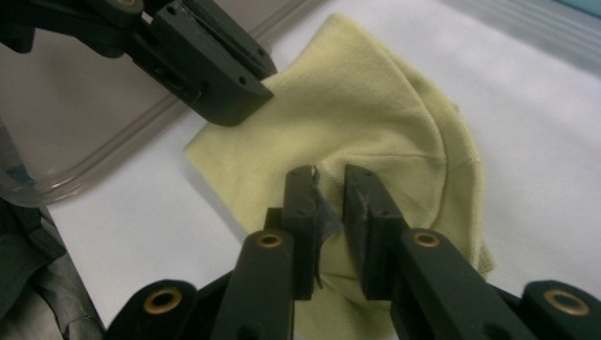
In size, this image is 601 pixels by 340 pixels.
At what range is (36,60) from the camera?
183 millimetres

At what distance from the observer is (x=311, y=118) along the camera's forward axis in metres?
0.10

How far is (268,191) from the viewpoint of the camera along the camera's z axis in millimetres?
98

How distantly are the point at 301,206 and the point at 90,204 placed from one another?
0.12m

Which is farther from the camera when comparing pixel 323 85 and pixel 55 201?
pixel 55 201

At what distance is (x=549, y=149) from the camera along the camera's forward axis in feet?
0.40

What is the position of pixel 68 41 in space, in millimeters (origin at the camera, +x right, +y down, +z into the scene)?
(-141, -78, 187)

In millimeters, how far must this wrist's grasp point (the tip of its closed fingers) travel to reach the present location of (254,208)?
27

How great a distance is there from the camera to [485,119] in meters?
0.13

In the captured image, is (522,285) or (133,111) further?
(133,111)

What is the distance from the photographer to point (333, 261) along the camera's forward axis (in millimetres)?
90

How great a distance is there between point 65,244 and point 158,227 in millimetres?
41

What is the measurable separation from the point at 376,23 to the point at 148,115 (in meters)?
0.13

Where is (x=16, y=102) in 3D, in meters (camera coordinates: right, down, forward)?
(-0.158, -0.038, 0.171)

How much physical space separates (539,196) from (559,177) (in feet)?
0.04

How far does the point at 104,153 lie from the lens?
0.487ft

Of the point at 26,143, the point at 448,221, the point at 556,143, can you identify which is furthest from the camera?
the point at 26,143

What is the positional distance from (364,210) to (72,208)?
13.6cm

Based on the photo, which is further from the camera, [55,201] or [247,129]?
[55,201]

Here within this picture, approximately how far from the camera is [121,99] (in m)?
0.16

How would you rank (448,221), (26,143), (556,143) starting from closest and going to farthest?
1. (448,221)
2. (556,143)
3. (26,143)

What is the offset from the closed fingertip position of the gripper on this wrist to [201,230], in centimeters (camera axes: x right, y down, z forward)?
(-4.9, 1.9, 1.5)

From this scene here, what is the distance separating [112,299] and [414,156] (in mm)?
124

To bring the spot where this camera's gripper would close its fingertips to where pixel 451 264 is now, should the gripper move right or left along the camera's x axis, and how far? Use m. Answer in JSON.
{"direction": "right", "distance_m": 0.019}

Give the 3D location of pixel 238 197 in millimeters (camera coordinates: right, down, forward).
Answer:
(-20, 9, 102)

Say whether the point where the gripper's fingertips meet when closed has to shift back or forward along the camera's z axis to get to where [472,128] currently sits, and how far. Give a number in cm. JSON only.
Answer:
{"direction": "forward", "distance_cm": 1.9}

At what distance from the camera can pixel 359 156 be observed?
94mm
